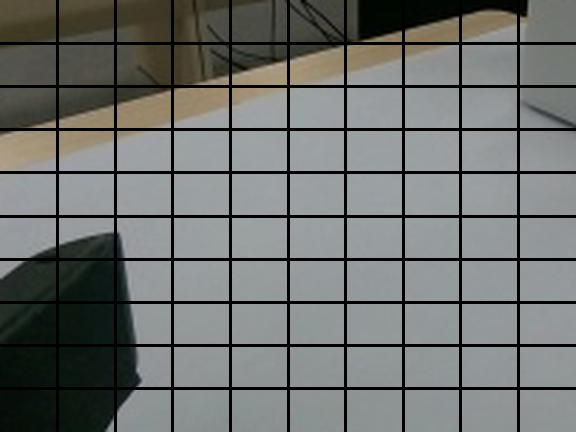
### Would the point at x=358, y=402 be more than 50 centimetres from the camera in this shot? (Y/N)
N.

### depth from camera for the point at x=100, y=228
Roughly 34.1 centimetres from the viewpoint.

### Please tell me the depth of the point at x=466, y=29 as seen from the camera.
It's about 61.1 centimetres away.

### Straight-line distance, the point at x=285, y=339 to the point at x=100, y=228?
Straight line: 12.9 centimetres.

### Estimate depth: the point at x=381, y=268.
Estimated at 30.3 centimetres.

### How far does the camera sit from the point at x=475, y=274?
Roughly 29.5 centimetres from the viewpoint.

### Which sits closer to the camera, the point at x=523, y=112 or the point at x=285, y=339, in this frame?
The point at x=285, y=339 is closer to the camera.

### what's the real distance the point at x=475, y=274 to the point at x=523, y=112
I get 19.7 centimetres.

